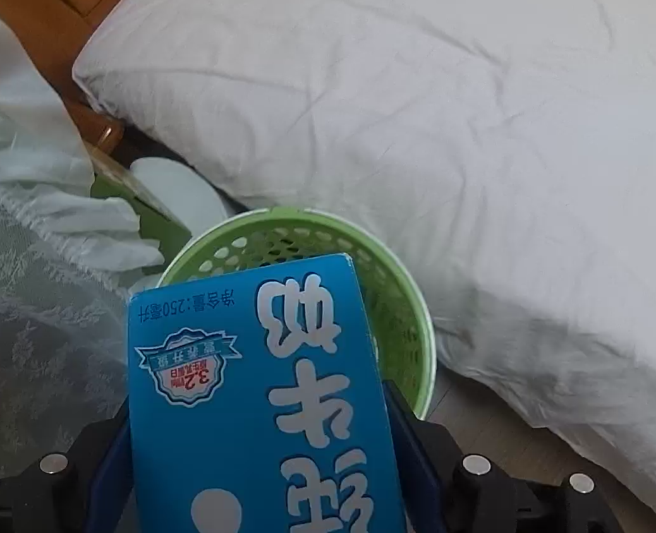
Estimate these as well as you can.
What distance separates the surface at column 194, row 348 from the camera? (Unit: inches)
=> 3.6 inches, roughly.
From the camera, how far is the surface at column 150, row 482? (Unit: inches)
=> Roughly 2.9 inches.
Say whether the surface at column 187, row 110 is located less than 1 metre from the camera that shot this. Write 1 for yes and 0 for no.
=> 1
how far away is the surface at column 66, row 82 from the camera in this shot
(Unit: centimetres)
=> Close to 55.4 centimetres.
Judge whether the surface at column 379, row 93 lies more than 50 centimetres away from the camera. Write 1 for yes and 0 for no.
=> 0
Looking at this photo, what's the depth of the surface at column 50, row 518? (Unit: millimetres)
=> Its depth is about 45 millimetres.
